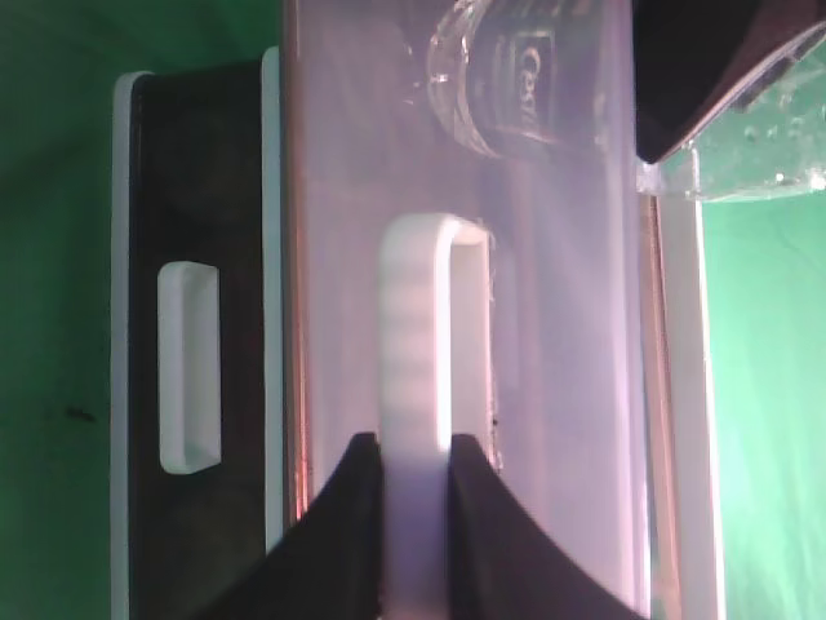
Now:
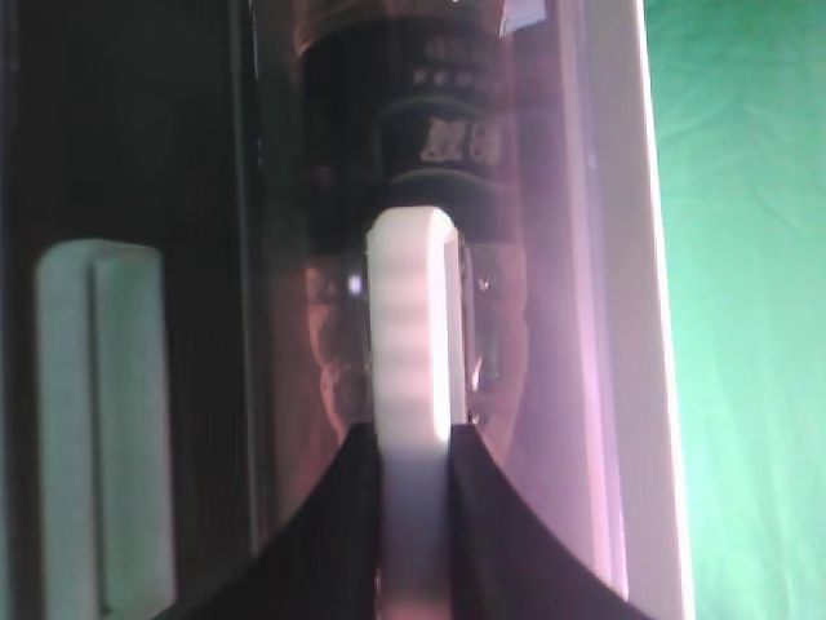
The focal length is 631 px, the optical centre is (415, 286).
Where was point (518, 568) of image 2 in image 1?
on the gripper
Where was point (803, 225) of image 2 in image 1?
[821, 263]
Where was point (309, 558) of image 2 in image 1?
on the gripper
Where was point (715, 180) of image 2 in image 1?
[751, 225]
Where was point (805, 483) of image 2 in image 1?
[820, 467]
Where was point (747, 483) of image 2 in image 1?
[773, 465]
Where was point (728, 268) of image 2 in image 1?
[760, 294]
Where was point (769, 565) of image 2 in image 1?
[790, 531]
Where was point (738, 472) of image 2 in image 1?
[766, 455]
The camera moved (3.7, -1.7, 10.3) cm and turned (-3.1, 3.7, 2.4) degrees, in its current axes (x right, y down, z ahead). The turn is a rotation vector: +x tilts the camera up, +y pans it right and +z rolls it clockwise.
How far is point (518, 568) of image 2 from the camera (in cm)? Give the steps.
Match in image 1: it moves with the camera, so can't triangulate
Depth by eye ~ 7.4 cm
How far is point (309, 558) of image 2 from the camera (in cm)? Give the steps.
Match in image 1: it moves with the camera, so can't triangulate
Depth by eye ~ 7.5 cm
